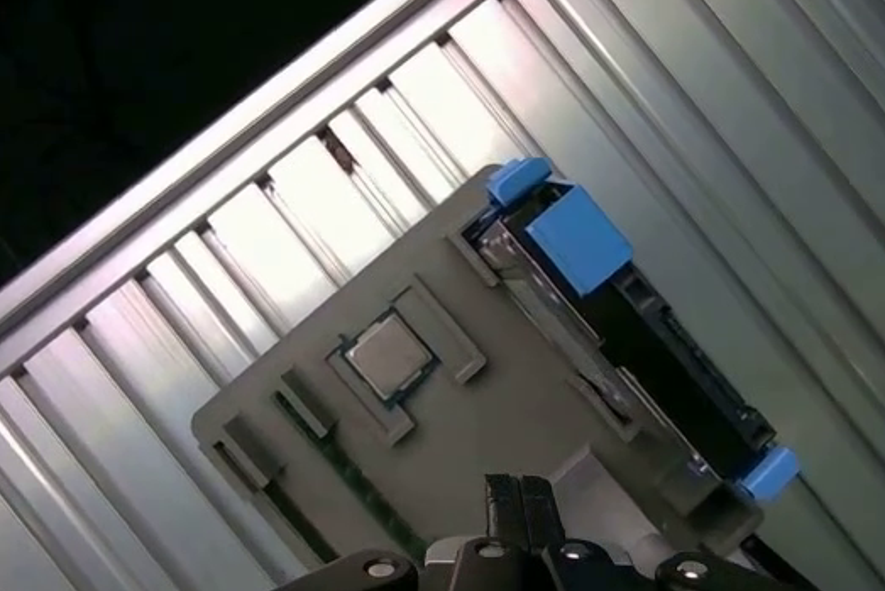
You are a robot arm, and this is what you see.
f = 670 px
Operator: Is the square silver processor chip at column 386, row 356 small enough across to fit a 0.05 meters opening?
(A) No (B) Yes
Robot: B
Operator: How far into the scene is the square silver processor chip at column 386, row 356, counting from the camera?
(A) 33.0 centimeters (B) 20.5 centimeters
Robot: A
